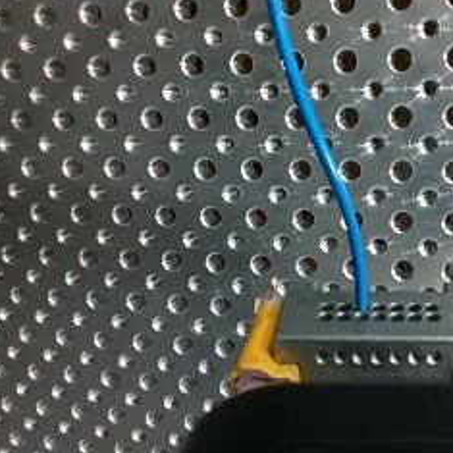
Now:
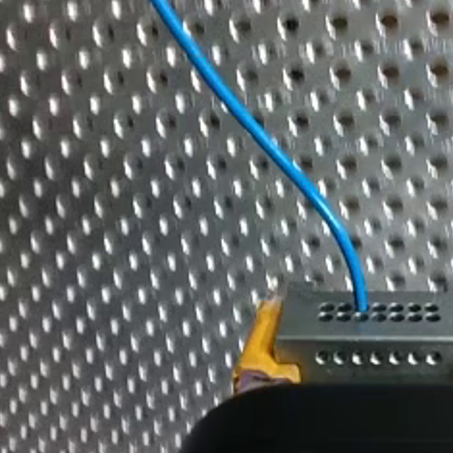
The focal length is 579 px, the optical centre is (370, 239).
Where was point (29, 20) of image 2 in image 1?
[270, 159]
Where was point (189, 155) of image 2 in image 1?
hidden
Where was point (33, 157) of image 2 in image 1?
[244, 298]
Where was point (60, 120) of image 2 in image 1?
[283, 263]
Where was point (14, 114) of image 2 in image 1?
[231, 254]
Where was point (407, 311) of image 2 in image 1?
on the gripper
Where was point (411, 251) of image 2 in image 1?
out of view
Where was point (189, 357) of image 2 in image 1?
out of view
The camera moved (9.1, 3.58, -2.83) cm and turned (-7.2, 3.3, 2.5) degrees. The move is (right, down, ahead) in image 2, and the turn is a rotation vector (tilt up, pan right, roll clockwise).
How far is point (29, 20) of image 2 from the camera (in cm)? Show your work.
Same point in image 1: (270, 159)
Lens distortion: small
Without the rotation = (270, 159) rotated by (7.2, -3.3, -2.5) degrees = (227, 87)
Parallax in x = 227 - 29 = 198 px
Pixels from centre = 227 - 370 = -143 px
Depth = (focal length * move right - pixels from centre * move ahead) / parallax = (579 * 9.1 - (-143) * (-2.83)) / 198 = (5268.9 - 404.69) / 198 = 4864.21 / 198 = 24.6 cm
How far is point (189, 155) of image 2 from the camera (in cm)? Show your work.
Same point in image 1: hidden, so can't triangulate
Estimated depth: about 26.5 cm
